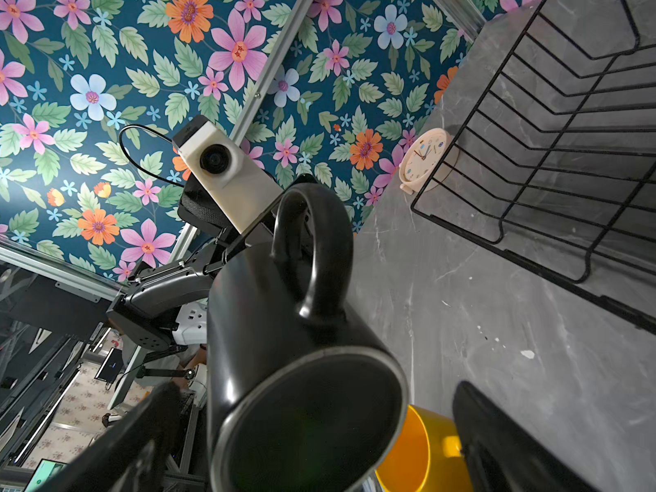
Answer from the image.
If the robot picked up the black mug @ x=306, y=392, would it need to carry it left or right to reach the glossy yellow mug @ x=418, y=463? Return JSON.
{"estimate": "right"}
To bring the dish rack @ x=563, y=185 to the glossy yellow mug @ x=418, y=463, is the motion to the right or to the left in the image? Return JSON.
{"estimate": "left"}
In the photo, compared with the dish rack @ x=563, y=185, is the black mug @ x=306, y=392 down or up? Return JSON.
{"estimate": "down"}
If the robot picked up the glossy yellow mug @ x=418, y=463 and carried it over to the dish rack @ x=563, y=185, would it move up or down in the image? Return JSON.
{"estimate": "up"}
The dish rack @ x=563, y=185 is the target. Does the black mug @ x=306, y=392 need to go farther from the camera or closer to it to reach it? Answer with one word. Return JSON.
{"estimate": "farther"}
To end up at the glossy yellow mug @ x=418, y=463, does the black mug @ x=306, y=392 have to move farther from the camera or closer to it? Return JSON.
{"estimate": "farther"}
